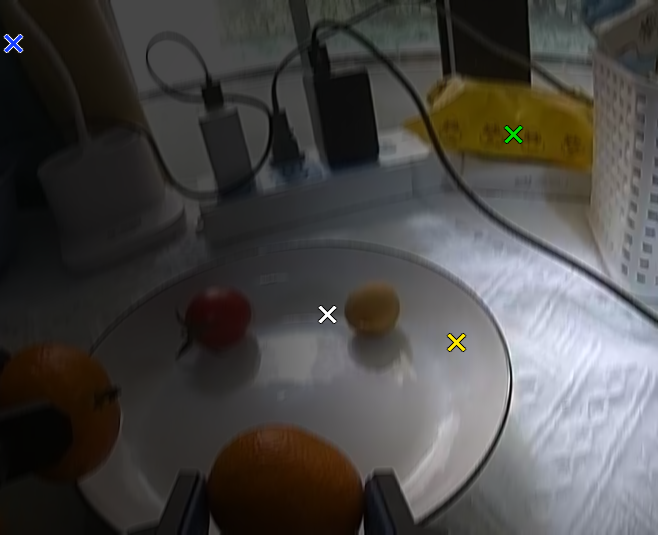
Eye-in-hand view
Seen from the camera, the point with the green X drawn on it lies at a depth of 317 millimetres.
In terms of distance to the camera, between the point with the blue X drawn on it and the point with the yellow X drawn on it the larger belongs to the point with the blue X drawn on it.
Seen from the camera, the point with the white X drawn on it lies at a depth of 245 millimetres.
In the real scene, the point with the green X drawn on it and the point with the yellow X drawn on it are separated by 183 millimetres, point to point.
